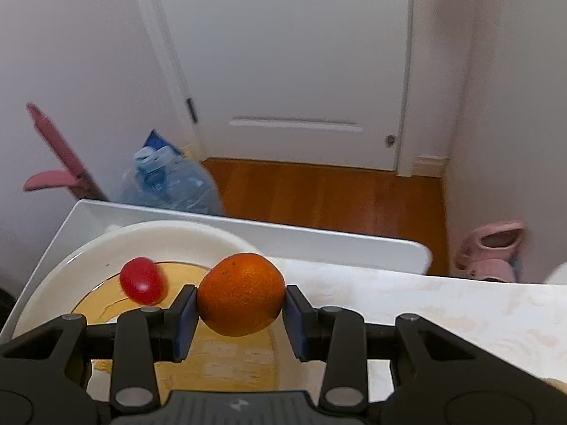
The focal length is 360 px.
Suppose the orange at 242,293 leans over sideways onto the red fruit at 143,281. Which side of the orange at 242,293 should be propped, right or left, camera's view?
left
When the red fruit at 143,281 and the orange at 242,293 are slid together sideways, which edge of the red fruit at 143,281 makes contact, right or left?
right
